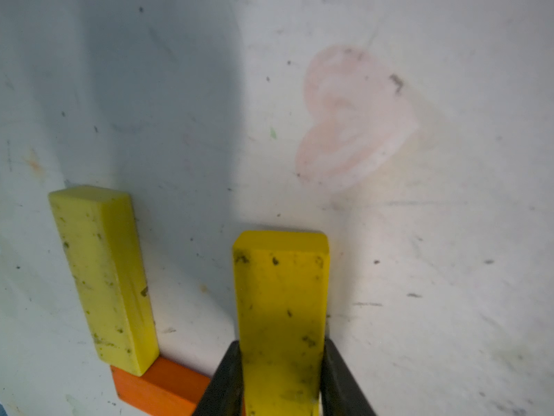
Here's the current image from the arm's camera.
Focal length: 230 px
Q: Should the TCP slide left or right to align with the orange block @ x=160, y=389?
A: Left, no doubt.
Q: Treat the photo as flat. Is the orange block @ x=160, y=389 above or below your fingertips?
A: The orange block @ x=160, y=389 appears below the fingertips in the photo.
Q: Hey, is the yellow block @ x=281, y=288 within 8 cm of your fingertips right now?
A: Yes
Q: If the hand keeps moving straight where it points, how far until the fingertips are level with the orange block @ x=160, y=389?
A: 5 mm along the approach axis.
